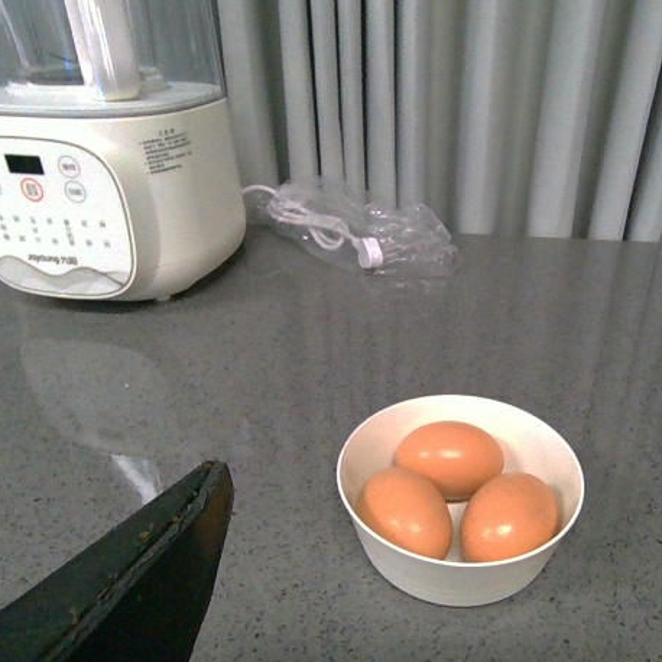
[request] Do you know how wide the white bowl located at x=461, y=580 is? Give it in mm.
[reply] It's about 115 mm across.
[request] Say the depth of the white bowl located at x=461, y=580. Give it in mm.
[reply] That's 244 mm.
